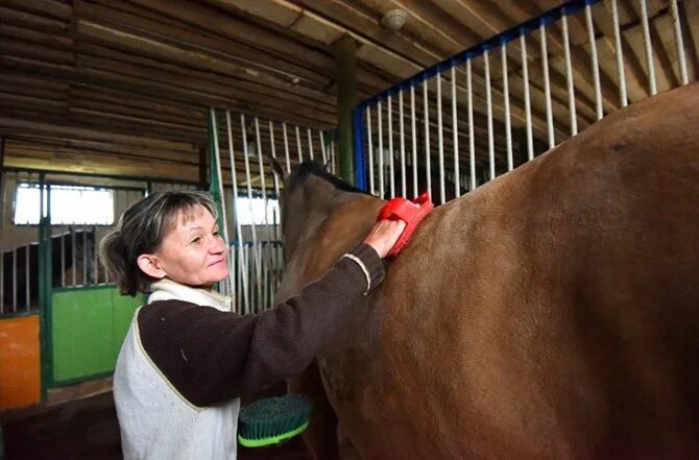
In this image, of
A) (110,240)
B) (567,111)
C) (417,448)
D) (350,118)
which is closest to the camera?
(417,448)

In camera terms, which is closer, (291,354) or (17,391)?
(291,354)

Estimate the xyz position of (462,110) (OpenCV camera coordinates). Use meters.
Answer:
(1.37, -1.45, 4.27)

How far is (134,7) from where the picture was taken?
97.2 inches

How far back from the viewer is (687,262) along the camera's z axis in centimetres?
56

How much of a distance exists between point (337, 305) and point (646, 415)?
2.10 feet

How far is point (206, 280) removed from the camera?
1.12 m

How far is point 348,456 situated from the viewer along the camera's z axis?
2.09 meters

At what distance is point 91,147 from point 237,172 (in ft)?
8.90

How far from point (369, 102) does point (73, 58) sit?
101 inches

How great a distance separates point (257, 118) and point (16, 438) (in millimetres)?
3905

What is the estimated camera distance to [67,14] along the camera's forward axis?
2432mm

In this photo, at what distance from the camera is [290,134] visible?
5.14m

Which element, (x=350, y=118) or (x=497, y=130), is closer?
(x=350, y=118)

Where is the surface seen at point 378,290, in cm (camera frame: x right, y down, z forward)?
(9, 19, 110)

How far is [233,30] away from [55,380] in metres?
4.73

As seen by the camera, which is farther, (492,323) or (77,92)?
(77,92)

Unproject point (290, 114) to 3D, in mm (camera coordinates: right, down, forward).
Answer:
(-763, -1498, 4566)

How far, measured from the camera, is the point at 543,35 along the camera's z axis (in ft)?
5.98

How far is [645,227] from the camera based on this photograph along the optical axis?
0.61 metres

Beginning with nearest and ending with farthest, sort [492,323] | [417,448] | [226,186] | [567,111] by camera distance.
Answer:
1. [492,323]
2. [417,448]
3. [567,111]
4. [226,186]

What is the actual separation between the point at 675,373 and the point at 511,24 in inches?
121

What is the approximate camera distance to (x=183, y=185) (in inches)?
230
